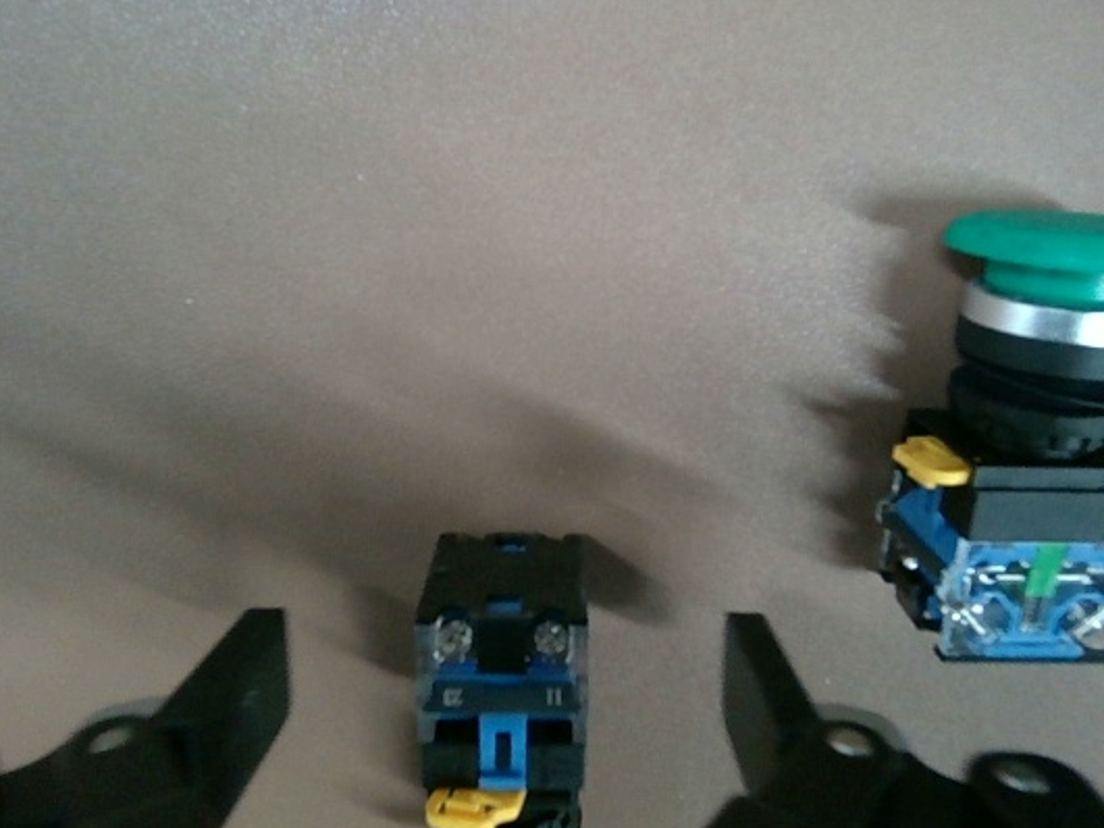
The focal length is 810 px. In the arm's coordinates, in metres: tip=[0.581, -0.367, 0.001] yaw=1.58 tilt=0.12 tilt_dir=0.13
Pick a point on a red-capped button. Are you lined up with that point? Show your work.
Red-capped button: pixel (502, 687)
Spot straight below the gripper: (506, 667)
Offset right in the image: about 0.001 m
Offset up in the image: about 0.012 m, ignoring height (the point only appears below the landing spot because of the viewpoint)
Image right, in the arm's axes = (cos(yaw), sin(yaw)) = (cos(1.58), sin(1.58)) = (-0.009, 1.000)
Image up, in the arm's axes = (-sin(yaw), cos(yaw)) = (-1.000, -0.009)
Move = offset right * image right + offset up * image up = 0.001 * (-0.009, 1.000) + 0.012 * (-1.000, -0.009) = (-0.012, 0.001) m
New position = tip + move = (0.581, -0.367) + (-0.012, 0.001) = (0.569, -0.366) m
Length of the move = sqrt((-0.012)^2 + 0.001^2) = 0.012 m
Lined up (within 0.02 m)? 0.012 < 0.02, so yes
